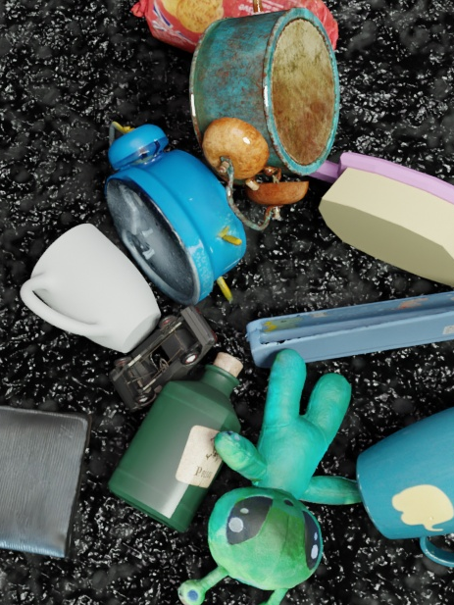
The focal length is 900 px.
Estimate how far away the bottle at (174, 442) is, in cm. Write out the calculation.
Edges: (232, 356), (144, 512)
Real size ≈ 13.3 cm
Apparent size = √((232 - 144)² + (512 - 356)²) = 179 px
Distance from the camera = focal length · real size / apparent size = 900 · 13.3 / 179 = 66.9 cm
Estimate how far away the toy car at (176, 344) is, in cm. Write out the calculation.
Edges: (120, 398), (205, 320)
Real size ≈ 8.9 cm
Apparent size = √((205 - 120)² + (398 - 320)²) = 115 px
Distance from the camera = focal length · real size / apparent size = 900 · 8.9 / 115 = 69.7 cm
